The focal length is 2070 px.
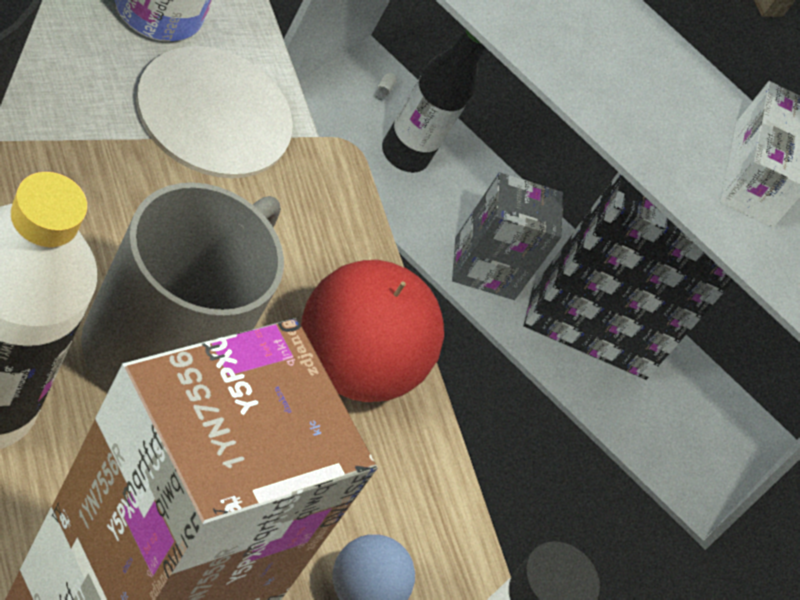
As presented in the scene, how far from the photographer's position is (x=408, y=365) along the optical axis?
1037 mm

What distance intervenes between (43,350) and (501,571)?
274 mm

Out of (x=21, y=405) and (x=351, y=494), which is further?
(x=21, y=405)

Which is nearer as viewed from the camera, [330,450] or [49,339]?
[330,450]

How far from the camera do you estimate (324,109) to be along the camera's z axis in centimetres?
238.5

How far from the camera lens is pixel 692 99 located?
2.140 meters

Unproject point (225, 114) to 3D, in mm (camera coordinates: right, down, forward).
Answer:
(-97, -103, 1148)

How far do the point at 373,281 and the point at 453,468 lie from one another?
0.366 ft

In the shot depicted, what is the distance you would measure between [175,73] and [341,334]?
210 millimetres

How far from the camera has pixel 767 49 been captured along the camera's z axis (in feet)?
9.025

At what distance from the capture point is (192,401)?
0.784 metres

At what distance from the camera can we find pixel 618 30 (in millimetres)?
2157

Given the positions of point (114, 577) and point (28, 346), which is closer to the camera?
point (114, 577)

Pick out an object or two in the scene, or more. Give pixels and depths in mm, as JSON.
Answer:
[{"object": "ball", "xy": [373, 570], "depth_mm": 979}, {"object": "mug", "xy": [194, 265], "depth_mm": 1046}]

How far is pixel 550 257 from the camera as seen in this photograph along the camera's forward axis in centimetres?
238.6

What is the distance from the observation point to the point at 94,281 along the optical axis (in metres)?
0.918

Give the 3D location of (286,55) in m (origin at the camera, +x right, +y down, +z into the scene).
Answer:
(-0.065, -0.141, 1.197)
